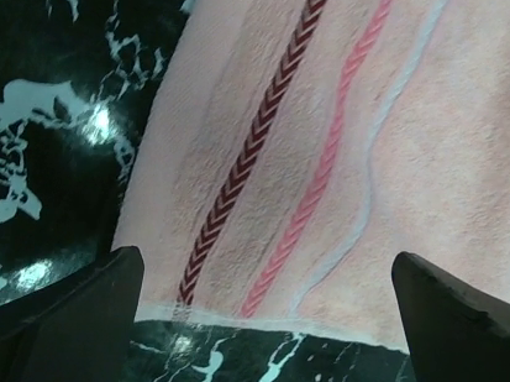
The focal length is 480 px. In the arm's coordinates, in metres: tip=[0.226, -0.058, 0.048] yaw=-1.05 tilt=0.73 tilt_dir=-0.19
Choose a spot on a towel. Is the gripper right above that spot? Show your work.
Towel: pixel (471, 119)
Spot straight below the gripper: (213, 218)
Error right in the picture ≈ 0.138 m
Error up in the picture ≈ 0.028 m
Picture right, in the arm's axes = (cos(yaw), sin(yaw)) = (cos(-1.05), sin(-1.05)) = (0.498, -0.867)
Picture up, in the arm's axes = (-sin(yaw), cos(yaw)) = (0.867, 0.498)
Move = error right × picture right + error up × picture up = 0.138 × (0.498, -0.867) + 0.028 × (0.867, 0.498) = (0.093, -0.106) m
Goal = tip + move = (0.226, -0.058) + (0.093, -0.106) = (0.319, -0.164) m
Length of the move = √(0.093² + (-0.106)²) = 0.141 m
Lined up (within 0.02 m)? 0.141 ≥ 0.02, so no
